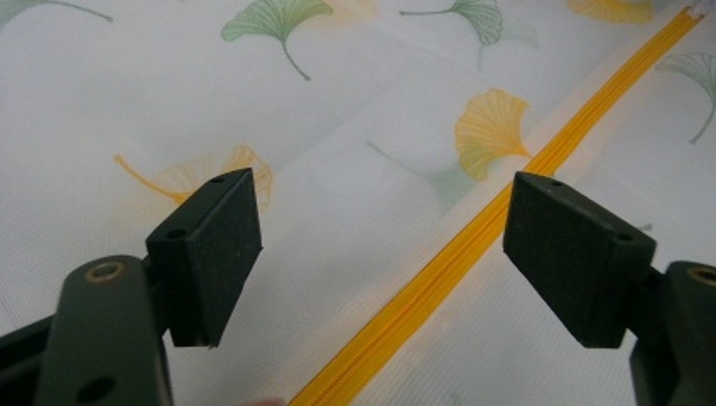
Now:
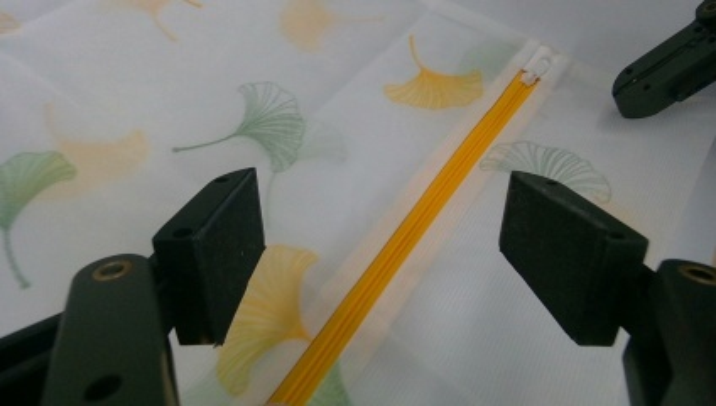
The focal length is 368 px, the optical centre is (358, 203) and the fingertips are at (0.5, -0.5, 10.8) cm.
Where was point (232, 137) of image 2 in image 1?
[448, 12]
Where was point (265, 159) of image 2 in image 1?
[474, 35]
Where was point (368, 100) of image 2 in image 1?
[554, 8]
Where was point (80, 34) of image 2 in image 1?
out of view
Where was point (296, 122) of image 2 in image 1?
[495, 13]
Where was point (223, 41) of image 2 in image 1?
out of view
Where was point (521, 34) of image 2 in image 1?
out of view
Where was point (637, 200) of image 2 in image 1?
out of view
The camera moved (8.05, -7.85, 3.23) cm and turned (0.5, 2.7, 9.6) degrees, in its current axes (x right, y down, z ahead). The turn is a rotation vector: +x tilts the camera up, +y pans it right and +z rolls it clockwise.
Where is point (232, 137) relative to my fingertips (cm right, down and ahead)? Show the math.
In image 1: (448, 12)
Lens distortion: small
Corrected for the turn = (448, 12) rotated by (-0.5, -2.7, -9.6) degrees = (397, 7)
Parallax in x = 397 - 232 = 165 px
Pixels from centre = 397 - 358 = 39 px
Depth = (focal length * move right - pixels from centre * move ahead) / parallax = (368 * 8.05 - 39 * 3.23) / 165 = (2962.4 - 125.97) / 165 = 2836.43 / 165 = 17.2 cm
Right of the camera = (x - centre x) * depth / focal length = (232 - 358) * 17.2 / 368 = -5.9 cm
Down from the camera = (y - centre y) * depth / focal length = (137 - 203) * 17.2 / 368 = -3.1 cm
Offset = (right, down, depth) - fingertips = (-5.9, -3.1, 17.2) - (0.5, -0.5, 10.8) = (-6.4, -2.6, 6.4) cm
Would closing now pinch that exact spot? no
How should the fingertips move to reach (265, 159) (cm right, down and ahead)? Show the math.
In image 1: (474, 35)
Lens distortion: small
Corrected for the turn = (474, 35) rotated by (-0.5, -2.7, -9.6) degrees = (426, 26)
Parallax in x = 426 - 265 = 161 px
Pixels from centre = 426 - 358 = 68 px
Depth = (focal length * move right - pixels from centre * move ahead) / parallax = (368 * 8.05 - 68 * 3.23) / 161 = (2962.4 - 219.64) / 161 = 2742.76 / 161 = 17.0 cm
Right of the camera = (x - centre x) * depth / focal length = (265 - 358) * 17.0 / 368 = -4.3 cm
Down from the camera = (y - centre y) * depth / focal length = (159 - 203) * 17.0 / 368 = -2.0 cm
Offset = (right, down, depth) - fingertips = (-4.3, -2.0, 17.0) - (0.5, -0.5, 10.8) = (-4.8, -1.5, 6.2) cm
Would closing now pinch that exact spot? no
